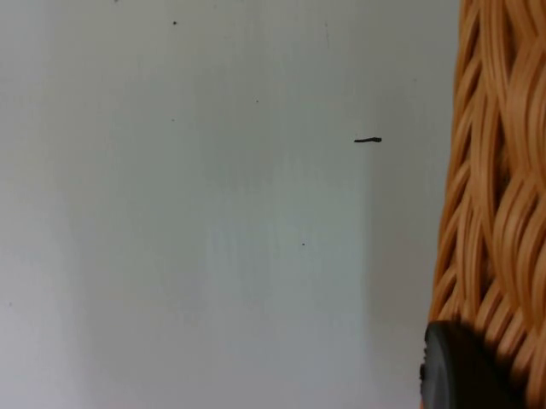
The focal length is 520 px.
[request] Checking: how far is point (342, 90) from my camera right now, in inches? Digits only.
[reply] 9.1
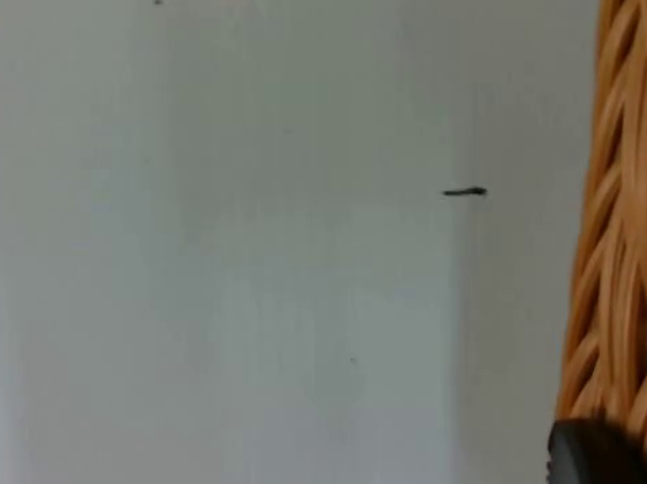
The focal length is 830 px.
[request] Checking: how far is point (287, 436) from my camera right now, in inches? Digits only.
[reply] 9.0
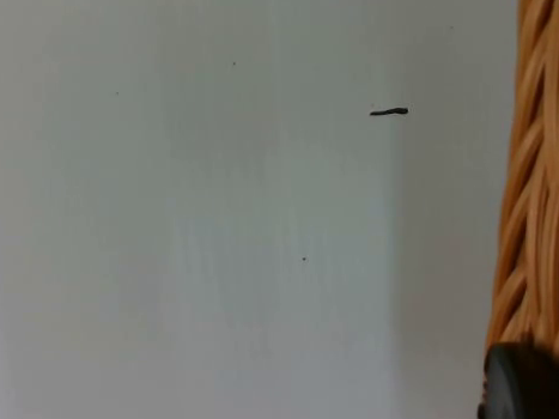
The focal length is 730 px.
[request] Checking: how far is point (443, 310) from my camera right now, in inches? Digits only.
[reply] 10.5
